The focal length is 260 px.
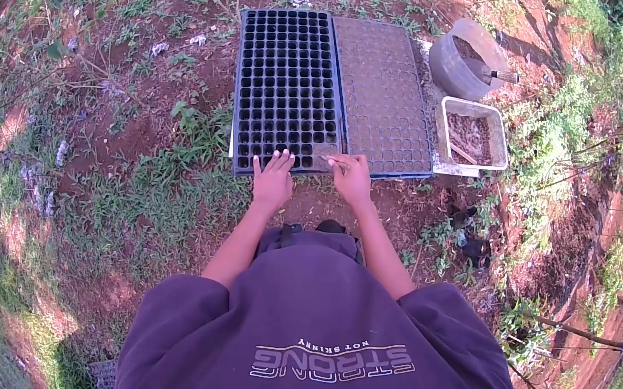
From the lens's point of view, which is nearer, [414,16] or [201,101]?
[201,101]

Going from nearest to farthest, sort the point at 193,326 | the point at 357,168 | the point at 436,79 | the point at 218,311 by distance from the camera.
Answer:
1. the point at 193,326
2. the point at 218,311
3. the point at 357,168
4. the point at 436,79

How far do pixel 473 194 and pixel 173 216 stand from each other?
1834 millimetres

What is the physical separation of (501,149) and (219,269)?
0.939m

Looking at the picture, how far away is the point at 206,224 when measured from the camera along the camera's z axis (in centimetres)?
135.6

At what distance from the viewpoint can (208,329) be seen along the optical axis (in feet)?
0.757

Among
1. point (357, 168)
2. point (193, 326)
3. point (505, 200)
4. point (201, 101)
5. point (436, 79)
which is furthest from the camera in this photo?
point (505, 200)

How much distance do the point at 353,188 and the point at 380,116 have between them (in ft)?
0.951

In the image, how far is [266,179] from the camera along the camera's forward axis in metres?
0.562

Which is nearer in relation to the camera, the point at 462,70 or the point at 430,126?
the point at 462,70

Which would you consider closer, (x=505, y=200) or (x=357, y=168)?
(x=357, y=168)

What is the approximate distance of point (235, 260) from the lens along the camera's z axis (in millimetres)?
420

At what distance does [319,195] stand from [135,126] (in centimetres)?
118.7

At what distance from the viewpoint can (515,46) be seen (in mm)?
1883

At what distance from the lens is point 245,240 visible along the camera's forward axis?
1.472 feet

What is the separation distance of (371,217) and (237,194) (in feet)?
3.384

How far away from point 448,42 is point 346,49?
321 mm

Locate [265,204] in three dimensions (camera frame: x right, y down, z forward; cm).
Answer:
(-9.3, 2.1, 52.2)

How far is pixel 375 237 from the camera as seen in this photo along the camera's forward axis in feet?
1.525

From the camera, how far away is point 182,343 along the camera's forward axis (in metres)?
0.200

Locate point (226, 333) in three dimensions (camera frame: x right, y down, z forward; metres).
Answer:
(-0.085, 0.144, 0.231)

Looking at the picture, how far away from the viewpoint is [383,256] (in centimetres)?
44.6

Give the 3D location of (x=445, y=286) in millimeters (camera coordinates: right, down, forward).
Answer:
(228, 156, 378)
